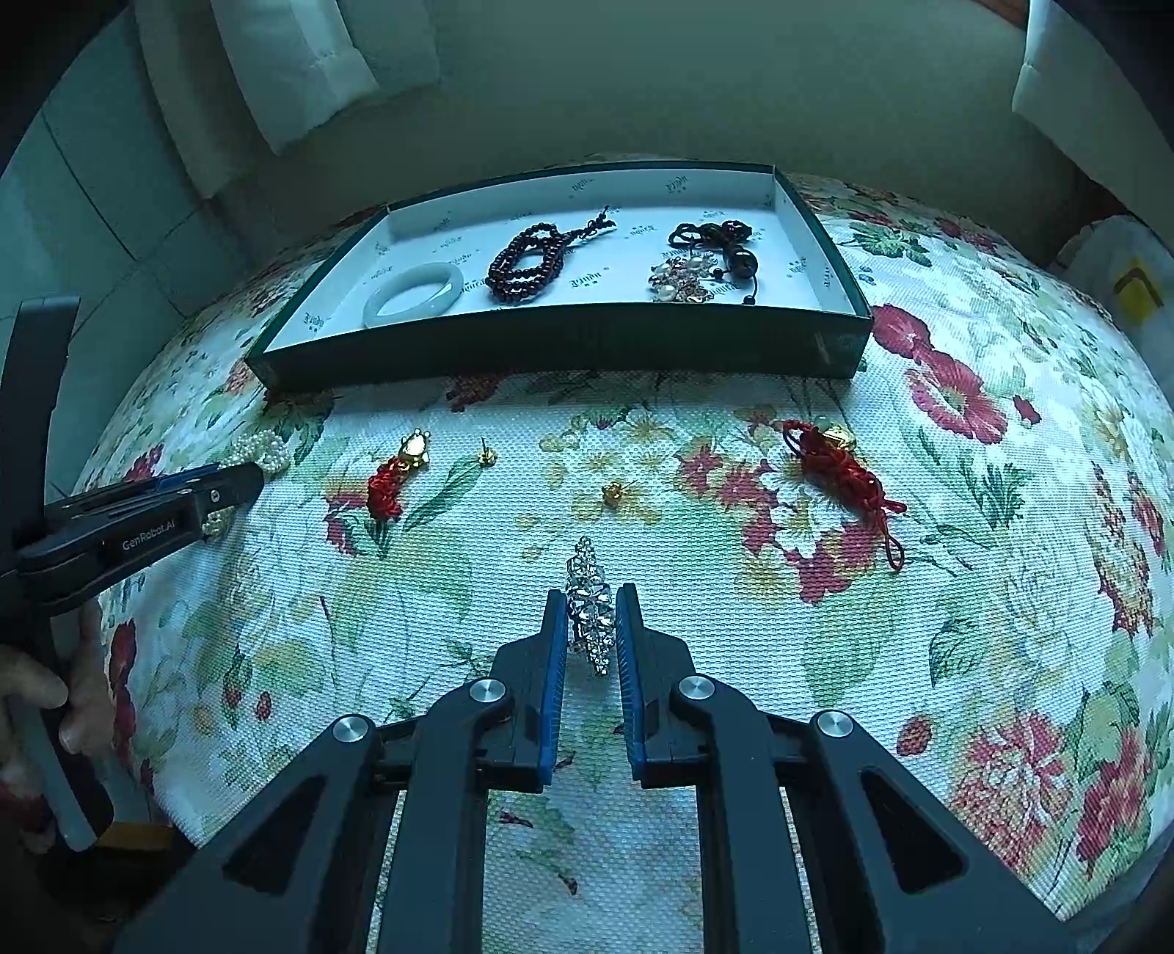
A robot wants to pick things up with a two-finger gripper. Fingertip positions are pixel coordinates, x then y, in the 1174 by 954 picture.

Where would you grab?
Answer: [[351, 485], [432, 497]]

